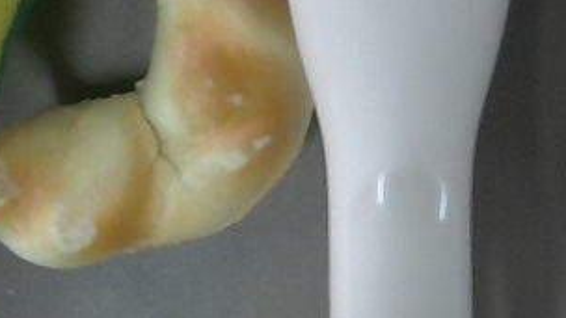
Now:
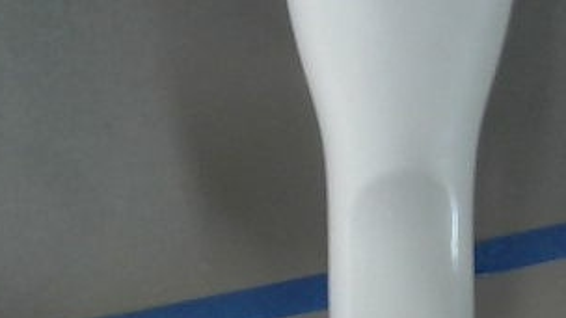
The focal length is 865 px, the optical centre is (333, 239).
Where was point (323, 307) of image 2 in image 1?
out of view
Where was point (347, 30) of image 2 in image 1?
moved
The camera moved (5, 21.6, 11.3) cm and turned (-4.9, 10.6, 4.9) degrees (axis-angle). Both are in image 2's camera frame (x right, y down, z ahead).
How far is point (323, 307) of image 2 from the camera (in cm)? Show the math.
Same point in image 1: out of view, so can't triangulate
Depth ≈ 21.0 cm
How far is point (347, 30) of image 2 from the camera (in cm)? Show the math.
Same point in image 1: it moved, so can't triangulate
Depth ≈ 12.5 cm
